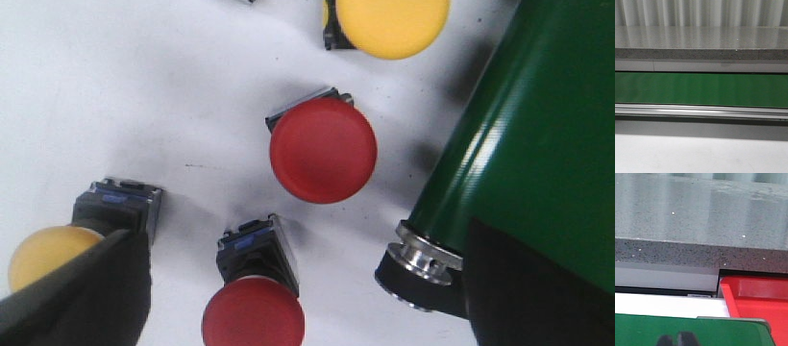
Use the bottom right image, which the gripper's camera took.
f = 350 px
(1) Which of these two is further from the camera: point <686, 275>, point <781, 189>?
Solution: point <781, 189>
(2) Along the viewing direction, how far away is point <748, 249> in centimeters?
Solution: 51.8
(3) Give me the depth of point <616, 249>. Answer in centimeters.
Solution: 50.0
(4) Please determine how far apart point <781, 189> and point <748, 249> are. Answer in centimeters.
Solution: 52.7
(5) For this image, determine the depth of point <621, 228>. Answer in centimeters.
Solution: 53.2
